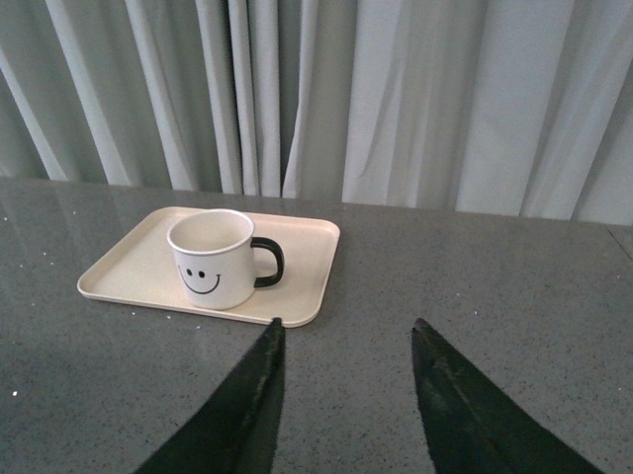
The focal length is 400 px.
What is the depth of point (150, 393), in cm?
36.2
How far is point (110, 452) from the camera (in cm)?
31.5
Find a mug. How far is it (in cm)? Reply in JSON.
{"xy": [212, 242], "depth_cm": 48.1}
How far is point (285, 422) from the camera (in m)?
0.337
